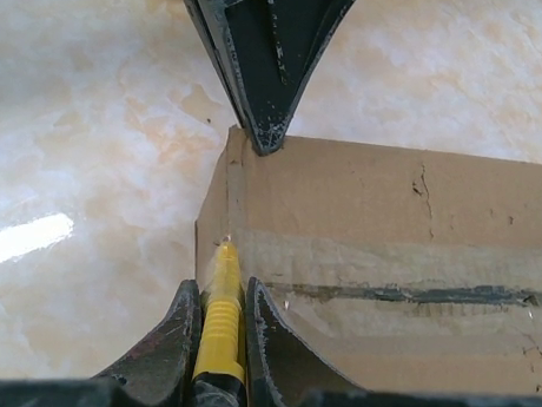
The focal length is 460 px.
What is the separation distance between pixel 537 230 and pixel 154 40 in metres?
0.312

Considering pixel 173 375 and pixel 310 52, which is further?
pixel 310 52

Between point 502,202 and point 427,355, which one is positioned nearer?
point 427,355

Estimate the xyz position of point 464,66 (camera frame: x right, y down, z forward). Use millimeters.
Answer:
(192, -135, 479)

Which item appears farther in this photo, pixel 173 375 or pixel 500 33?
pixel 500 33

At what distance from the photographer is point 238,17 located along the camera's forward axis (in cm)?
19.0

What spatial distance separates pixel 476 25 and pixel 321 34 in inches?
14.70

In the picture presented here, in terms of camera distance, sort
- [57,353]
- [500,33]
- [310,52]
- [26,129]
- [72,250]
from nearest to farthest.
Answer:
1. [310,52]
2. [57,353]
3. [72,250]
4. [26,129]
5. [500,33]

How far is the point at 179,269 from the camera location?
0.995 feet

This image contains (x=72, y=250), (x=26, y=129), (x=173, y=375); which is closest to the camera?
(x=173, y=375)

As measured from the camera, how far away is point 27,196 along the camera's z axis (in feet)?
0.970

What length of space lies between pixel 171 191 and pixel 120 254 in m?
0.058

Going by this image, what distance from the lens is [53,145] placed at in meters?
0.317

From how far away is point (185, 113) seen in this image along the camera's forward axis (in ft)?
1.181

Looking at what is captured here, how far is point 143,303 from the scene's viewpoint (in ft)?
0.940

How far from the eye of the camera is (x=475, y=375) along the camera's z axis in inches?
9.13

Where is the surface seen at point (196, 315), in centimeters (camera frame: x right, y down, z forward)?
(-1.8, 2.7, 11.1)

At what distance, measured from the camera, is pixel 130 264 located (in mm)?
295

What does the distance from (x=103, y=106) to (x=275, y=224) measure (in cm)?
19.0

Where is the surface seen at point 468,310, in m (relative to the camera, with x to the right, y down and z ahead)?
(0.102, 0.056, 0.242)

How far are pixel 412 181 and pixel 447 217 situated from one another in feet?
0.089

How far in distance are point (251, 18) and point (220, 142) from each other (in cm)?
16.9

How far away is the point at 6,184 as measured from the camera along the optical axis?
0.295m
